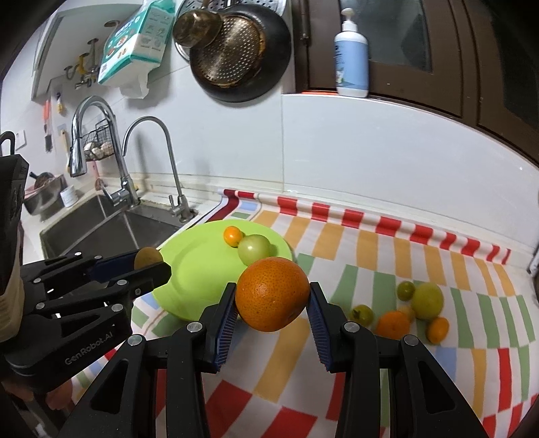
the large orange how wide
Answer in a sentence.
The estimated width of the large orange is 36 millimetres.
